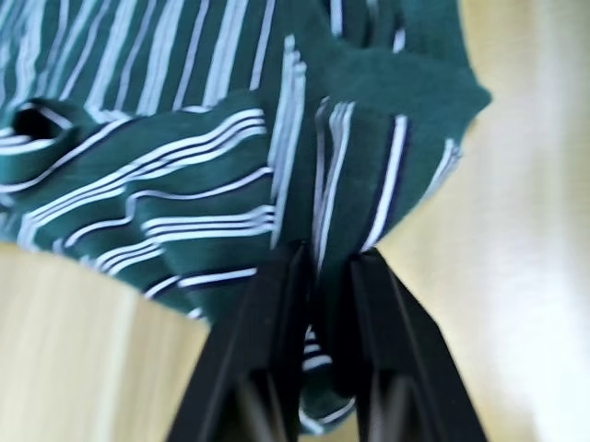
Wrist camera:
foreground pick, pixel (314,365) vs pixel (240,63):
Pixel (314,365)
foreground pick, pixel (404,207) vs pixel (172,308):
Pixel (404,207)
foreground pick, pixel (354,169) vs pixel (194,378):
Pixel (194,378)
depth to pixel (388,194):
8.5 centimetres
